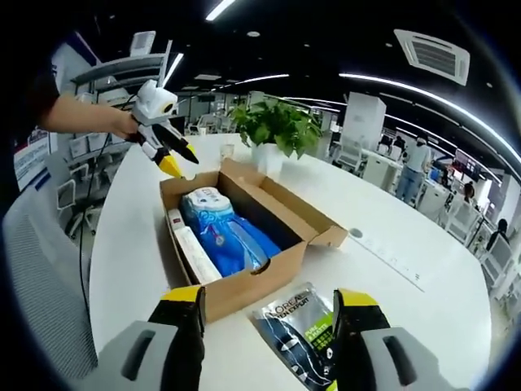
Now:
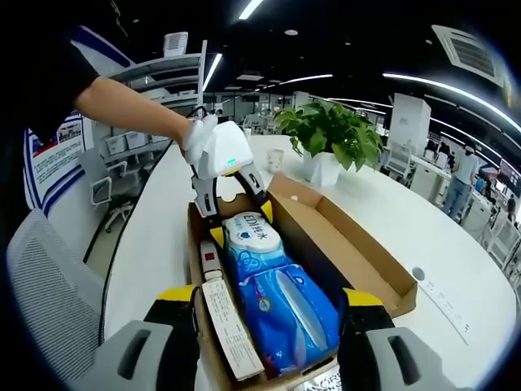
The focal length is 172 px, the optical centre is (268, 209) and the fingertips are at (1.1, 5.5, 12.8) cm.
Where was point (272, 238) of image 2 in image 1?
[224, 201]
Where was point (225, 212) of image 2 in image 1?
[187, 188]
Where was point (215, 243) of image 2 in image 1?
[180, 211]
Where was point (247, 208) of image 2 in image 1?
[204, 185]
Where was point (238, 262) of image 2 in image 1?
[199, 218]
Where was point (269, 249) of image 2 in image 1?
[222, 208]
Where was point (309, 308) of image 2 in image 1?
[253, 240]
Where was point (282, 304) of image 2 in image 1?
[233, 237]
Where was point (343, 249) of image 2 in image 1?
[282, 212]
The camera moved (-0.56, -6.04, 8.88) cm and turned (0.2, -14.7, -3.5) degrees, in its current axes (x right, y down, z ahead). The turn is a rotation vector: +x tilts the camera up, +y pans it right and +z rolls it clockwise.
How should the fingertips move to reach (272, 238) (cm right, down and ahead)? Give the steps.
Same point in image 1: (224, 201)
Lens distortion: small
Corrected for the turn = (224, 201) rotated by (-0.2, 14.7, 3.5) degrees = (270, 201)
Shift in y = 201 - 238 = -37 px
Pixels from centre = 201 - 209 = -8 px
Depth = (focal length * move down - pixels from centre * move ahead) / shift = (172 * (-6.04) - (-8) * 8.88) / (-37) = (-1038.88 - (-71.04)) / (-37) = -967.84 / (-37) = 26.2 cm
Right of the camera = (x - centre x) * depth / focal length = (272 - 268) * 26.2 / 172 = 0.6 cm
Down from the camera = (y - centre y) * depth / focal length = (238 - 209) * 26.2 / 172 = 4.4 cm
Offset = (right, down, depth) - fingertips = (0.6, 4.4, 26.2) - (1.1, 5.5, 12.8) = (-0.5, -1.1, 13.4) cm
Between the fingers? no
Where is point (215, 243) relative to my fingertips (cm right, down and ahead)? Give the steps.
Same point in image 1: (180, 211)
Lens distortion: small
Corrected for the turn = (180, 211) rotated by (-0.2, 14.7, 3.5) degrees = (230, 208)
Shift in y = 208 - 243 = -35 px
Pixels from centre = 208 - 209 = -1 px
Depth = (focal length * move down - pixels from centre * move ahead) / shift = (172 * (-6.04) - (-1) * 8.88) / (-35) = (-1038.88 - (-8.88)) / (-35) = -1030 / (-35) = 29.4 cm
Right of the camera ≈ -9.6 cm
Down from the camera ≈ 6.0 cm
Offset = (right, down, depth) - fingertips = (-9.6, 6.0, 29.4) - (1.1, 5.5, 12.8) = (-10.7, 0.5, 16.6) cm
Between the fingers? no
